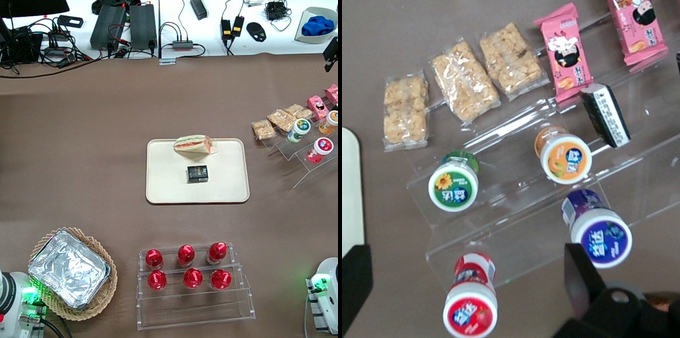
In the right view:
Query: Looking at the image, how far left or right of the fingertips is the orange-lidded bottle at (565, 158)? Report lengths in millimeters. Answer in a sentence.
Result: The horizontal offset in the image from the tool tip to the orange-lidded bottle at (565, 158) is 89 mm to the right.
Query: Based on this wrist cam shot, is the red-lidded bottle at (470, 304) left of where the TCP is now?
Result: yes
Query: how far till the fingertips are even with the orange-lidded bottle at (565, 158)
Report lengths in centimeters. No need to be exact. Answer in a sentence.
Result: The orange-lidded bottle at (565, 158) lies ahead of the gripper tips, along the gripper axis, by 21 cm.
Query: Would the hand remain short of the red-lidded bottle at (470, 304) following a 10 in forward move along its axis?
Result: no
